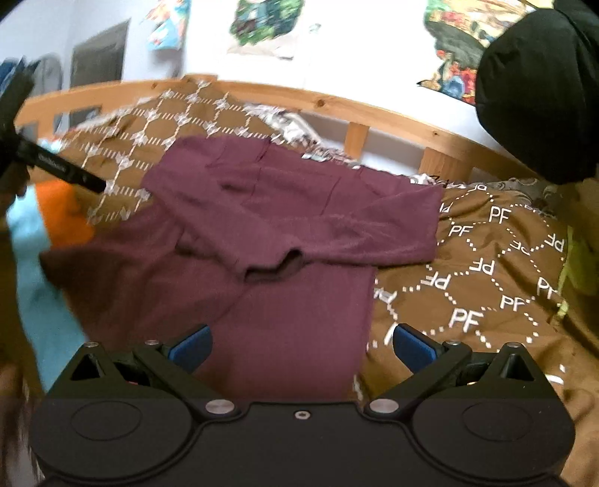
nearer the camera, point 504,188 or point 354,59	point 504,188
point 365,383 z-depth (centimetres)	21.3
measured distance point 205,302 to point 365,383 (centimetres)	16.0
